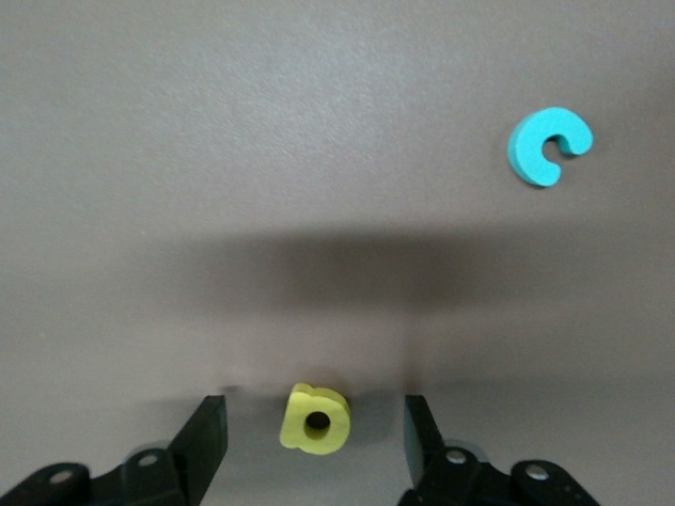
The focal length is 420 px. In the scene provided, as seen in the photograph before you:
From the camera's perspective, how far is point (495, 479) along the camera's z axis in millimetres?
108

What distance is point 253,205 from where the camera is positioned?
5.80 inches

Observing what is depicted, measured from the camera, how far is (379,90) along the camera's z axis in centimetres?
14.0

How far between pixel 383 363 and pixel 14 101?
0.160m

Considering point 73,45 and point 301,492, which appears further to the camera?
point 301,492

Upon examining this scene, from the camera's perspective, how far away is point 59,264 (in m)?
0.152

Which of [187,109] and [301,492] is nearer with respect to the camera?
[187,109]

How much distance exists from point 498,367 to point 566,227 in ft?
0.187

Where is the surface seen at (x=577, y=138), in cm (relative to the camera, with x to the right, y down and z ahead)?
(7.8, -3.8, 13.4)

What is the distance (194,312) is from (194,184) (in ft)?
0.155

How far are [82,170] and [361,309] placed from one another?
11.1 centimetres

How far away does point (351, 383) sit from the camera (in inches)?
6.21

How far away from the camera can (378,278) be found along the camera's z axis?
0.494 ft

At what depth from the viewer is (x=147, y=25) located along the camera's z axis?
0.453ft

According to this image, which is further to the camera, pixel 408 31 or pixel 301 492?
pixel 301 492

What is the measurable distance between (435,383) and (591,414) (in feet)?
0.204

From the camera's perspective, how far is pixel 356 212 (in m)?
0.147

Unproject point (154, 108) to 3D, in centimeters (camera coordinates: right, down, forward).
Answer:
(-6.3, -5.0, 14.2)

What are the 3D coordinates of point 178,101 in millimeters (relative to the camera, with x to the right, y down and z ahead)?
(-54, -52, 142)

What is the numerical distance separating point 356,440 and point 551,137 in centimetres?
13.2

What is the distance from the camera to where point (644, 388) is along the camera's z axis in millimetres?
155
